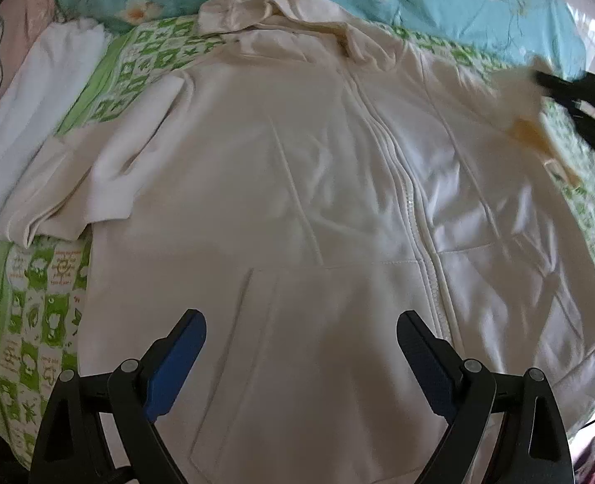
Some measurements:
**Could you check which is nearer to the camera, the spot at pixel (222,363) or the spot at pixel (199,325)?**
the spot at pixel (199,325)

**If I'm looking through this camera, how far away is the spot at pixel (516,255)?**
174 millimeters

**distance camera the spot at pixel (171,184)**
189 millimeters

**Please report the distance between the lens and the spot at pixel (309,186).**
196 millimeters

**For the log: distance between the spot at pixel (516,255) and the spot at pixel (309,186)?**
205 millimeters

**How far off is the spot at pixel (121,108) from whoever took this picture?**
247 millimeters

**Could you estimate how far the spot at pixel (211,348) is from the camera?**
134 millimeters

